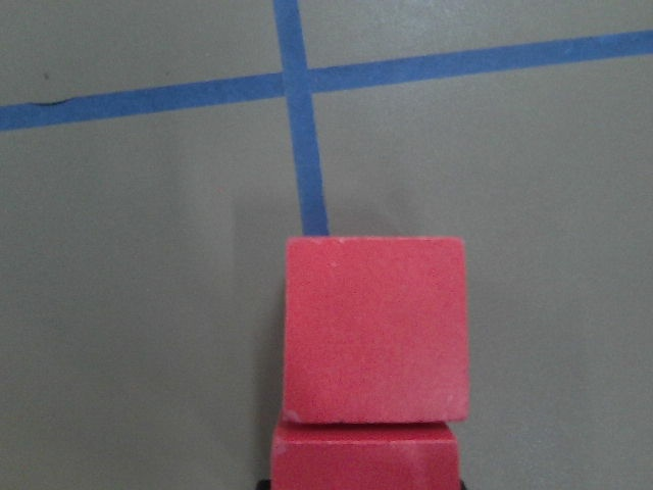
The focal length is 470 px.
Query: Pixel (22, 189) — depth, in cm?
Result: 18.4 cm
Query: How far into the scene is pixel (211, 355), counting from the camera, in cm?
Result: 18.0 cm
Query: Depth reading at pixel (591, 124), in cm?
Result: 19.0 cm
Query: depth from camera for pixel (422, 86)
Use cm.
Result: 19.0 cm
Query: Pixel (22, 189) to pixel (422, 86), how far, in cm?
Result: 16.3 cm
